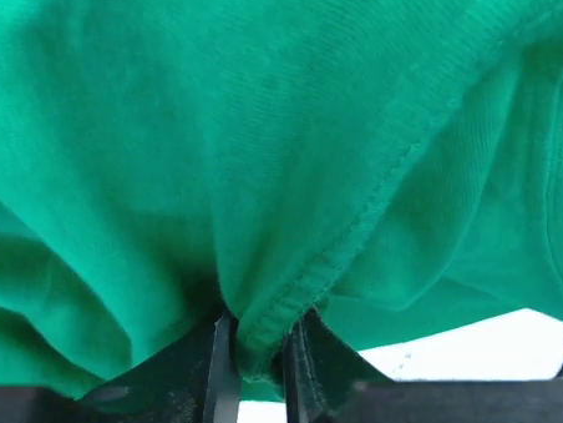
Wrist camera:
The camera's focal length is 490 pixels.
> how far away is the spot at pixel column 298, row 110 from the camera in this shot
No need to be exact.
approx. 10cm
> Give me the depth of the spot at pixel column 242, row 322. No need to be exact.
approx. 11cm
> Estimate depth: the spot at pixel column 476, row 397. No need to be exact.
approx. 3cm
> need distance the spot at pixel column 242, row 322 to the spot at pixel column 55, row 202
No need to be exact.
approx. 5cm
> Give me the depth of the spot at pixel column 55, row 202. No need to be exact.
approx. 10cm
